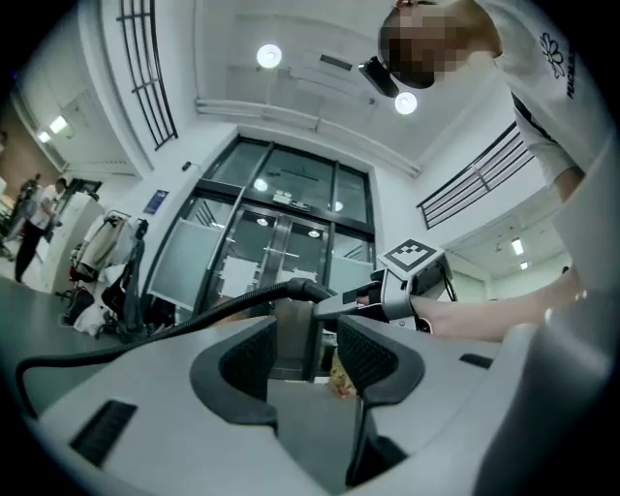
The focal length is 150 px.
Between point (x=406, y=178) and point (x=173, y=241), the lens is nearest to point (x=173, y=241).
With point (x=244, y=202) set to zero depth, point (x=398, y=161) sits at 0.93 m.
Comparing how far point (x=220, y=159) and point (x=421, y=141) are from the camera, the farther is point (x=421, y=141).
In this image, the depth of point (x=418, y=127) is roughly 2.79 m.
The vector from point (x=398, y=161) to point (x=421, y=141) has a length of 1.23 m.
